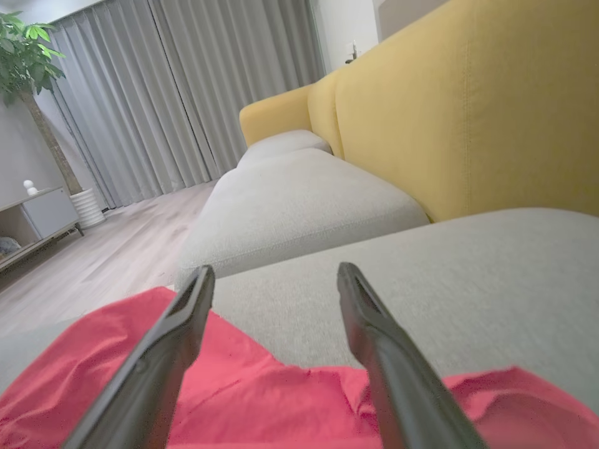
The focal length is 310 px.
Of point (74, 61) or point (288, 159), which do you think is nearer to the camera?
point (288, 159)

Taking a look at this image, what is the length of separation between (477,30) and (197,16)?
3.509 meters

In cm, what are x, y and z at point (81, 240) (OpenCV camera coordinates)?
(-196.7, 13.8, 258.9)

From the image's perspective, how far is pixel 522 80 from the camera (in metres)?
0.492

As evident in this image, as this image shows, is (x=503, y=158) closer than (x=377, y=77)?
Yes

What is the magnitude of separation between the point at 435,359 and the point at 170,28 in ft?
12.849

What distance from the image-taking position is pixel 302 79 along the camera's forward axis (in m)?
3.449

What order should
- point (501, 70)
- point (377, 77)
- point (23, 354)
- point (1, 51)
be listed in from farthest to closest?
point (1, 51)
point (377, 77)
point (501, 70)
point (23, 354)

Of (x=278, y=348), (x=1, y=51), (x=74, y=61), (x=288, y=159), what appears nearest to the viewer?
(x=278, y=348)

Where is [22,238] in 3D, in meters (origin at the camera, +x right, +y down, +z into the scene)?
(-2.179, 0.102, 2.194)

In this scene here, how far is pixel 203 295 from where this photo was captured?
0.300 feet

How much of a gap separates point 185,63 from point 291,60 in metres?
1.124

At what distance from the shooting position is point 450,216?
618 mm

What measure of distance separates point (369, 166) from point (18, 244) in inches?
106.76

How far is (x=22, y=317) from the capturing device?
4.474ft

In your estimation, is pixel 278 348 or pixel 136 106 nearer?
pixel 278 348

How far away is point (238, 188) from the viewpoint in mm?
1038

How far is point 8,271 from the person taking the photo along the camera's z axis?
2.243 m

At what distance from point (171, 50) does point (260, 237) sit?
3.456 m

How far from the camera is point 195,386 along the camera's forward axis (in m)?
0.205

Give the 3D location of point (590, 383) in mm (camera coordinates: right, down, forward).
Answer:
(180, 98, 189)

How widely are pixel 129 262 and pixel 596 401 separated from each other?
6.364ft

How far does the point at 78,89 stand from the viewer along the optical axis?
129.18 inches
